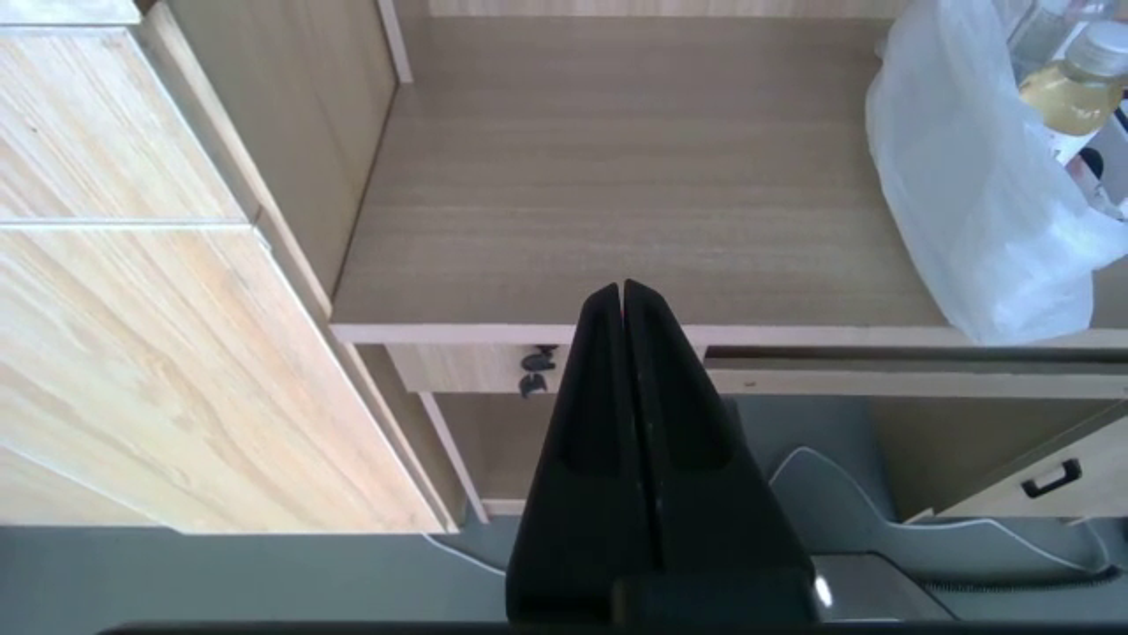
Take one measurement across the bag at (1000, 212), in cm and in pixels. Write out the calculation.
Actual span ~ 32.6 cm
Edge pixels: (890, 33), (1074, 332)
Apparent span = sqrt((1074 - 890)**2 + (332 - 33)**2) = 351 px
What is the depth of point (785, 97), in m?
0.668
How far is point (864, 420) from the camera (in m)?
1.231
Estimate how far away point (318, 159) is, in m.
0.479
